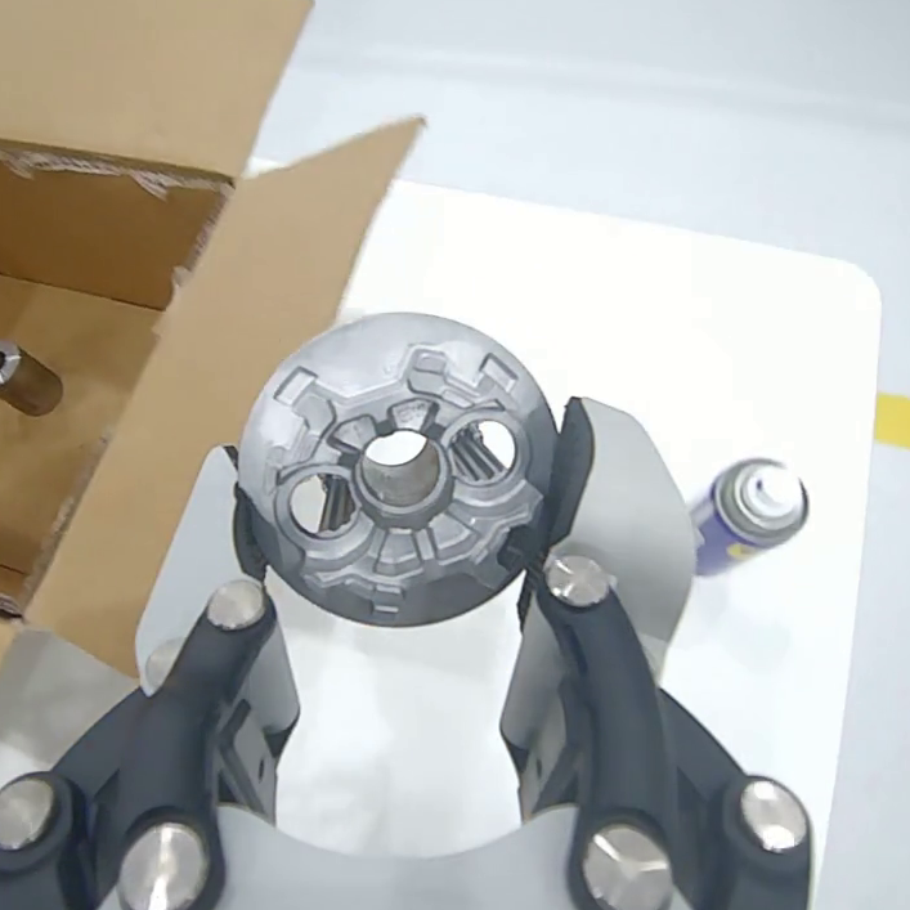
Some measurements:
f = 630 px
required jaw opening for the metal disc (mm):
53
